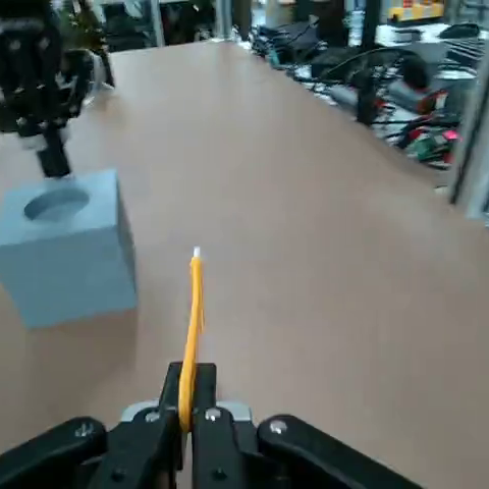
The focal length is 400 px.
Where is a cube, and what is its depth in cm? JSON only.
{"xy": [58, 245], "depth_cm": 26.7}
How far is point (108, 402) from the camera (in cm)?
25.1
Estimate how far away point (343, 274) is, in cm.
33.0
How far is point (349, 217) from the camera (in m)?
0.398
